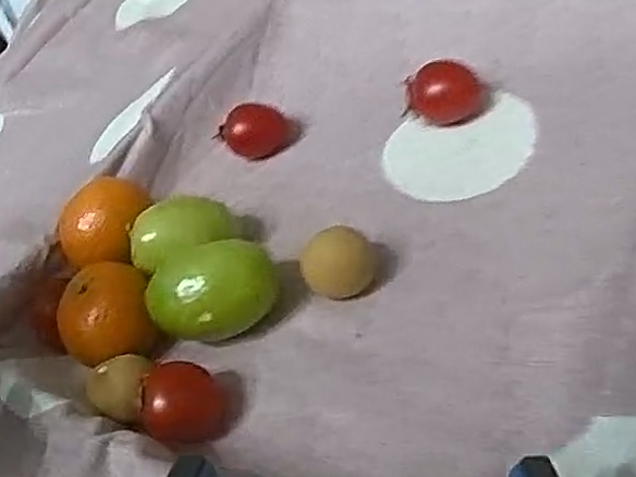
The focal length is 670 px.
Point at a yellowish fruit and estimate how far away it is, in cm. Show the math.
Location: (340, 263)
Edge pixels: (300, 263), (377, 263)
Size in pixels = 377 - 300 = 77 px
True size ≈ 2.8 cm
Depth = focal length * true size / size in pixels = 670 * 2.8 / 77 = 24.4 cm
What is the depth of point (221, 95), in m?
0.334
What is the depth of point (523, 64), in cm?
29.5
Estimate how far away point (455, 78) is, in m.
0.278
